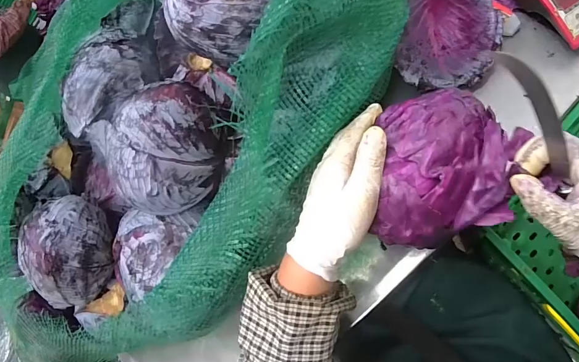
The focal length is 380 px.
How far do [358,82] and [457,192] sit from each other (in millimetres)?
133

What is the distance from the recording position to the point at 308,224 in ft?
0.988

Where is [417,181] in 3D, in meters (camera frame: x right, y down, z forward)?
(0.094, 0.000, 0.269)

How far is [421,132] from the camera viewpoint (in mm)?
269

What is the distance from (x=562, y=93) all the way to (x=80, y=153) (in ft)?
2.015

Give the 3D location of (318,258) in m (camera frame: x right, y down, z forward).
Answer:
(0.022, 0.059, 0.285)

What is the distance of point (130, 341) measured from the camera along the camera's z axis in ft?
1.387

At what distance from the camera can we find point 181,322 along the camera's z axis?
1.169ft

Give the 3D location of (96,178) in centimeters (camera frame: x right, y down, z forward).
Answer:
(-24.9, -0.6, 44.1)

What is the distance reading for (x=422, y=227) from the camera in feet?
0.912

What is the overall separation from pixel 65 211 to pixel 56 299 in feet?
0.327

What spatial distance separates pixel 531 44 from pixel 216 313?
0.492 meters

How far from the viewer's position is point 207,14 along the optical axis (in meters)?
0.299

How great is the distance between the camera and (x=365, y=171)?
27.5 cm

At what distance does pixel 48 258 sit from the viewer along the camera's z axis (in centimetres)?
34.2

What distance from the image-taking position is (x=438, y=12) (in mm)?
425
